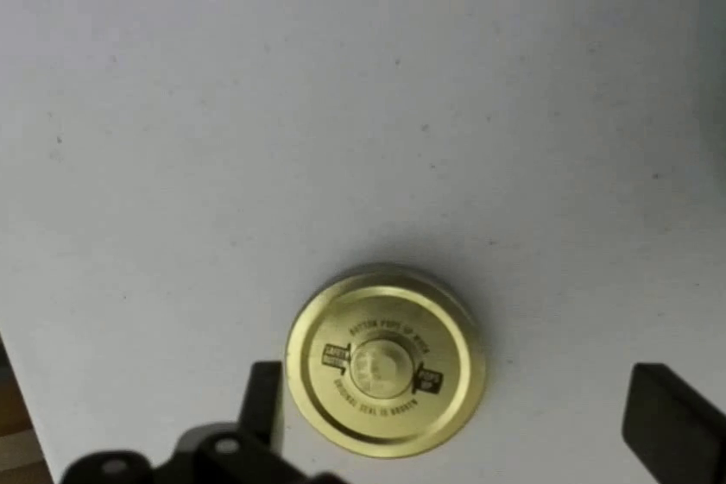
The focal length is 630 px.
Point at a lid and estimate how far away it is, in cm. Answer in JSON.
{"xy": [385, 428], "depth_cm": 20.8}
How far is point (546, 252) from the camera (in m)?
0.195
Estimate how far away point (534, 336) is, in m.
0.203
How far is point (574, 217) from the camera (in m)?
0.191
